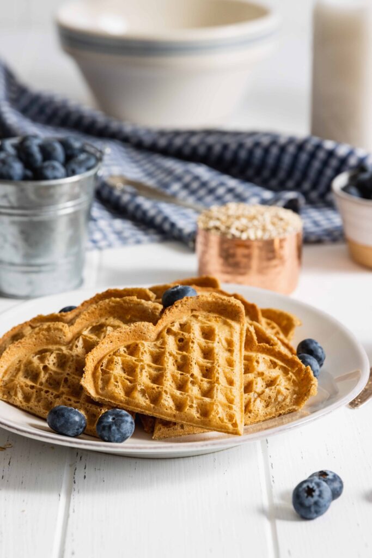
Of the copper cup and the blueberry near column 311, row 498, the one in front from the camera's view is the blueberry.
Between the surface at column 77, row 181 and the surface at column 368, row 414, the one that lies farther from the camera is the surface at column 77, row 181.
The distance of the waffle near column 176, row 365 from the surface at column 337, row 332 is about 9.3cm.
